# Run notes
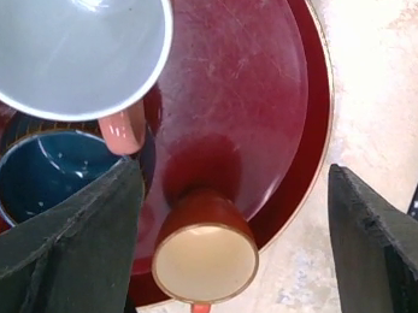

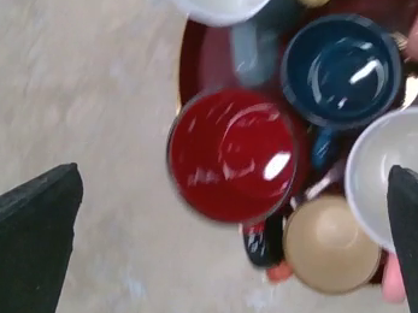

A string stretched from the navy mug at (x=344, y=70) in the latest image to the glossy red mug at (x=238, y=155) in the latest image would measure 0.096 metres.
